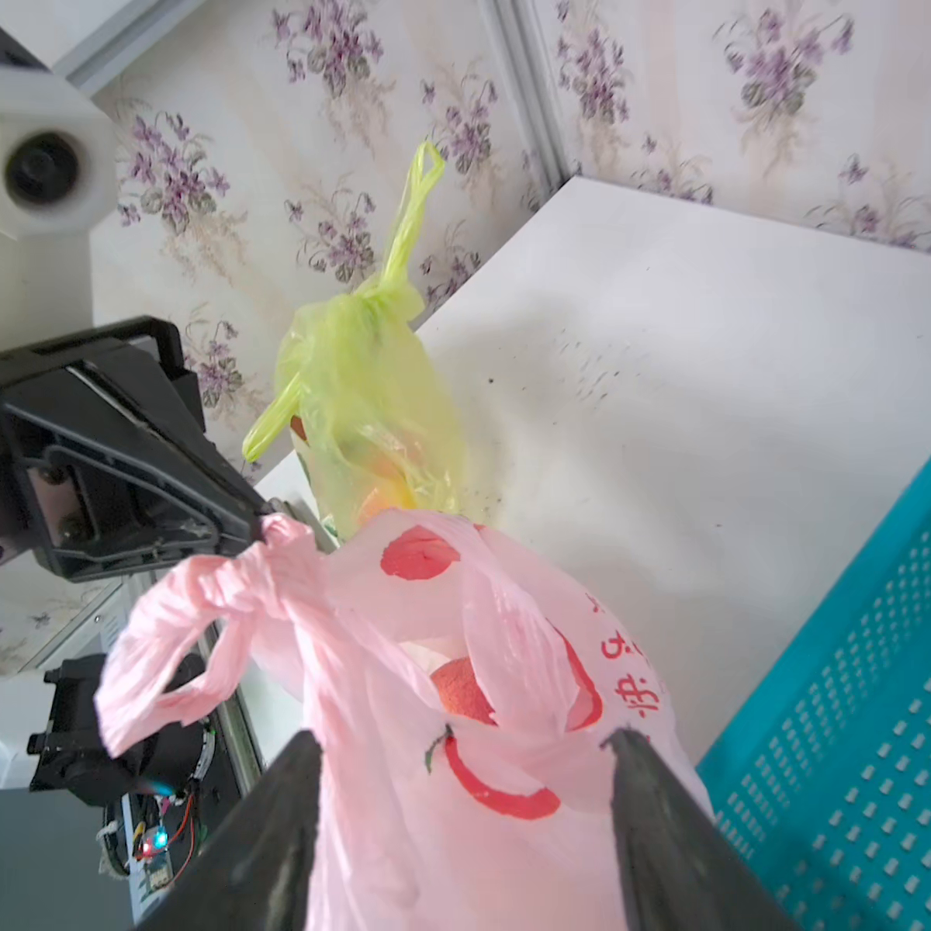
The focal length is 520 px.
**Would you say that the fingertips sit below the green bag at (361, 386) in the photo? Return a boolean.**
True.

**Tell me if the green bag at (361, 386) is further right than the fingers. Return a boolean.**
False

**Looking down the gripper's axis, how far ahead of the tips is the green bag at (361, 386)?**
34.4 centimeters.

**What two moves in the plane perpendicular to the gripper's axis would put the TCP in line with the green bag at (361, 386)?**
8.1 centimeters left, 5.1 centimeters down.

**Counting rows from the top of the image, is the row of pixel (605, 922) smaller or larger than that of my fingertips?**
Larger.

